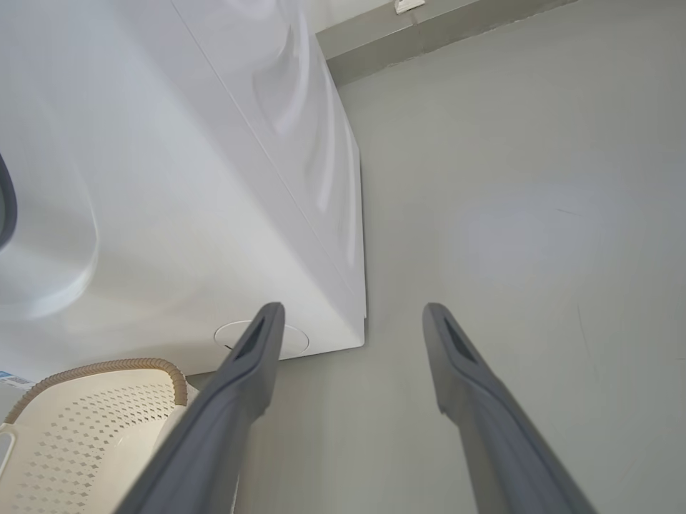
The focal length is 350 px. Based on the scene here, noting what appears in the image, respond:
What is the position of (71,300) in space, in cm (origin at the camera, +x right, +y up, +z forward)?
(-26.1, -4.2, 33.0)

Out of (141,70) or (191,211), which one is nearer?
(141,70)

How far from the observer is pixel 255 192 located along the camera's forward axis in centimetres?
24.2

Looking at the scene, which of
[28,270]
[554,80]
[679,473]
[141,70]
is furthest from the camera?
[554,80]

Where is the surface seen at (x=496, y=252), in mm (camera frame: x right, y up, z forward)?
(196, 6, 443)

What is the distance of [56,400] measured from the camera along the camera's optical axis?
1.391ft

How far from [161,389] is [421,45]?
0.841m

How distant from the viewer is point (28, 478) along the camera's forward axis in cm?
38.7

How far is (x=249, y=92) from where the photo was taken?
0.264m

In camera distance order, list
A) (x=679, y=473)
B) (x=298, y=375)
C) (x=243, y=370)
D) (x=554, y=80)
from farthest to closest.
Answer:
(x=554, y=80) → (x=298, y=375) → (x=679, y=473) → (x=243, y=370)

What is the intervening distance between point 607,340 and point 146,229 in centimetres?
42.6

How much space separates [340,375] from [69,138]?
1.151 feet

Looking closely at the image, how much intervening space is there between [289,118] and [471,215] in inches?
11.45

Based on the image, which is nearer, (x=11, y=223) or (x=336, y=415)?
(x=11, y=223)

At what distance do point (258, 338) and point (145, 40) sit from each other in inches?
6.62

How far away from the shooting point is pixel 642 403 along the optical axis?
0.299 meters

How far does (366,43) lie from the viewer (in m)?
0.786

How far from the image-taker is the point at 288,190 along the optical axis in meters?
0.299

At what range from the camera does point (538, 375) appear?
34.5cm

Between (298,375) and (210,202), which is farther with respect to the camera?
(298,375)

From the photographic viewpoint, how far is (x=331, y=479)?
1.195 ft

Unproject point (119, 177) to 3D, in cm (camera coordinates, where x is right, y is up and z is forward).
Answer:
(-14.0, 5.0, 21.7)

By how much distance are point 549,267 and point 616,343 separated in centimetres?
10.4
